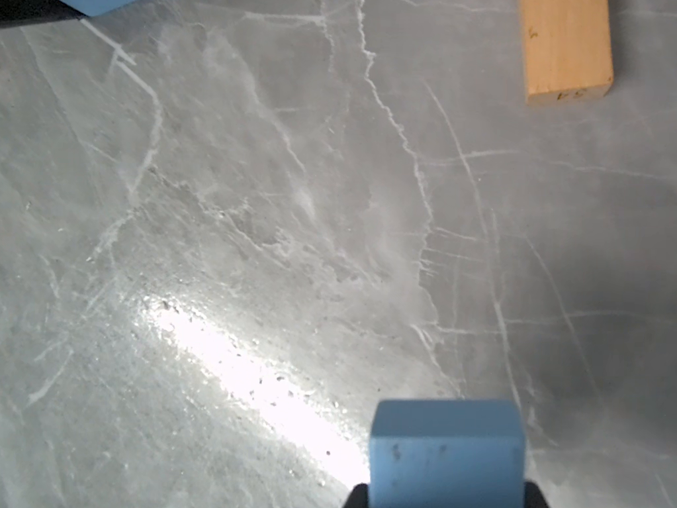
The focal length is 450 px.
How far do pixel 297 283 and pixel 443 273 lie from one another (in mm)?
52

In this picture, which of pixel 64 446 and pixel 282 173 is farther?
pixel 64 446

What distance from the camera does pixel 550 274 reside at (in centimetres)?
13.6

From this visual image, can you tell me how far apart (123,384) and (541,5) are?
18.9cm

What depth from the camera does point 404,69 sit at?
0.15 meters

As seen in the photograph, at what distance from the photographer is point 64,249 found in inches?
7.49

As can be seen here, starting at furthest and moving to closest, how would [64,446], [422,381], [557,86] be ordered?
1. [64,446]
2. [422,381]
3. [557,86]

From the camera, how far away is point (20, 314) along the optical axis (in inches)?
7.73

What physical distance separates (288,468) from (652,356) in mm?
129

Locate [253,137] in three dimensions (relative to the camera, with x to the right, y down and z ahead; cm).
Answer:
(-2.8, -3.9, 16.7)

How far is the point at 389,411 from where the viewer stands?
0.09m

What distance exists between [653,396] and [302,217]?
0.426 feet

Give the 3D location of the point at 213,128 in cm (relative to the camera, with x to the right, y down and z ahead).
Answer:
(-4.3, -4.2, 17.1)

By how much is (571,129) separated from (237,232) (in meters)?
0.12

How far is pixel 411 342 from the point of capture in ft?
0.49

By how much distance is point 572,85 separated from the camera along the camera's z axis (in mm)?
121

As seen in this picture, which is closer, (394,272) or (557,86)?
(557,86)

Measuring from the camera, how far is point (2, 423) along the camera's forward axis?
7.84 inches

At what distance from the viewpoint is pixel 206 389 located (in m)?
0.17

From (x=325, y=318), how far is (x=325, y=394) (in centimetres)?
2.5

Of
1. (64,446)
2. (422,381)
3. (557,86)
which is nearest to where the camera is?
(557,86)

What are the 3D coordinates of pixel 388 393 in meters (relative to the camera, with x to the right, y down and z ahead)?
(0.019, 0.045, 0.153)

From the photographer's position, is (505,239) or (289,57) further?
(289,57)
